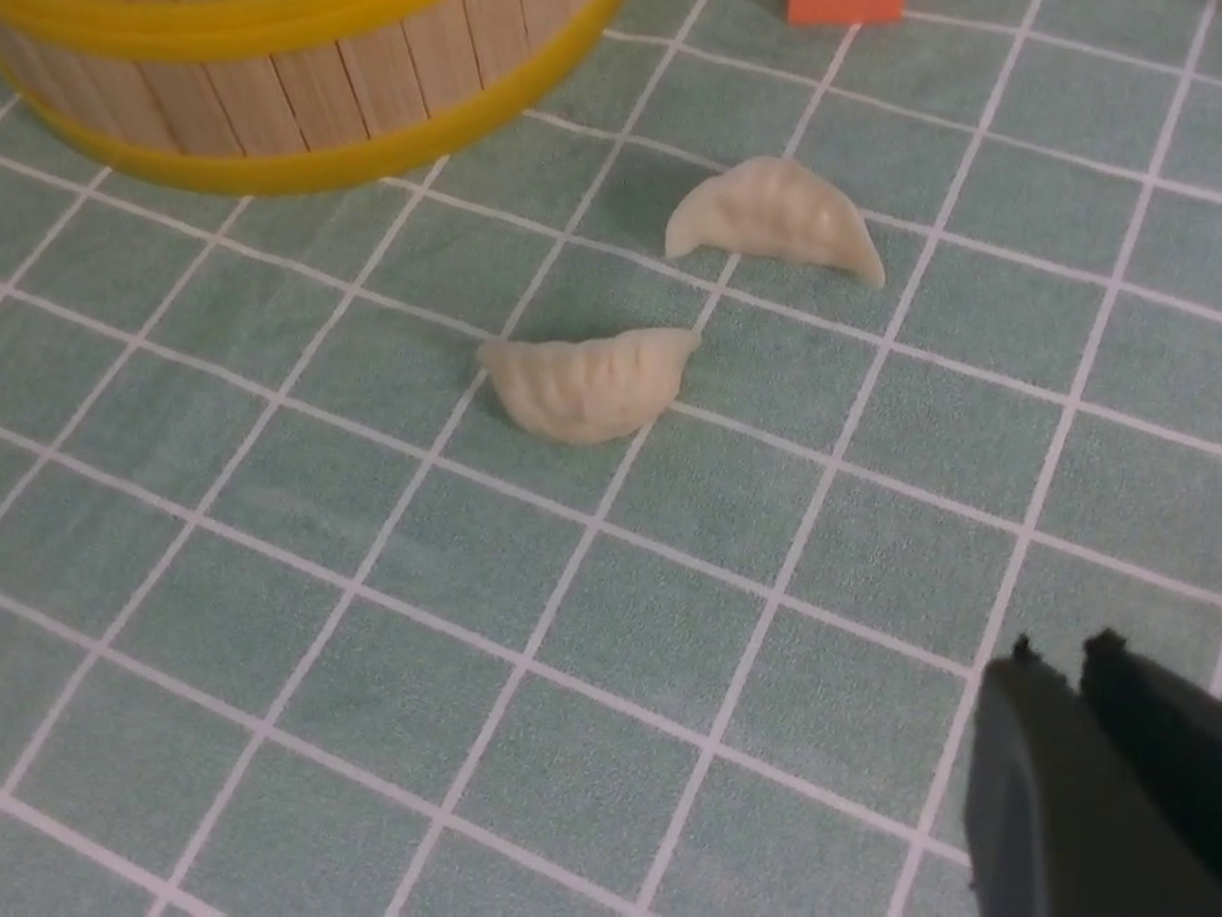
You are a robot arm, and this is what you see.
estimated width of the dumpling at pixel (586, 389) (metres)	0.027
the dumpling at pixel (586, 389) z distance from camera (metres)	0.307
